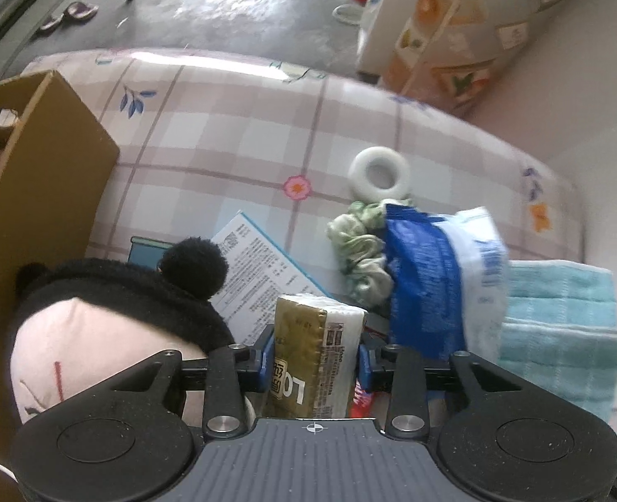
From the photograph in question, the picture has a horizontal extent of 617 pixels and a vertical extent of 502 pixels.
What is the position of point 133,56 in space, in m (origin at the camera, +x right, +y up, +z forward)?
(-0.192, 0.214, 0.252)

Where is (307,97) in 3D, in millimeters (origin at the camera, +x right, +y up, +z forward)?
(-1, 133, 247)

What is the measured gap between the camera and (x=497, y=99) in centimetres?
47.0

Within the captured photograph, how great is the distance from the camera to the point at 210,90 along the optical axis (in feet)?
0.796

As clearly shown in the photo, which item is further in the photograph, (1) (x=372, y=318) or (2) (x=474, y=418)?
(1) (x=372, y=318)

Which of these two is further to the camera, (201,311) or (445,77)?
(445,77)

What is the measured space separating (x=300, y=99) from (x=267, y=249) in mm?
139

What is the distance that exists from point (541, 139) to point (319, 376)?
0.478 metres

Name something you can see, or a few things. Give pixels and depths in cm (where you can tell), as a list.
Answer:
- cardboard box (45,173)
- green scrunchie (361,252): 19.7 cm
- light blue carton (257,269): 19.3 cm
- white ring (380,175)
- bed (232,132): 23.5 cm

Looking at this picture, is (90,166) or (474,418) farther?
(90,166)

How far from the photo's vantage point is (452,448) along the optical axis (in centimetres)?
4.8

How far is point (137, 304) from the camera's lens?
12.3 cm

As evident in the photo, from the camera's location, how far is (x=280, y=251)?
0.198 meters

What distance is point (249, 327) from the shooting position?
0.606ft

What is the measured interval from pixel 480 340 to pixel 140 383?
0.620ft

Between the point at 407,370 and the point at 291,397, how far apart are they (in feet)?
0.164

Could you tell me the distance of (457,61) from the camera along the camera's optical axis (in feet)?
1.319

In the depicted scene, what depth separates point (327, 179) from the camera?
23.3 cm
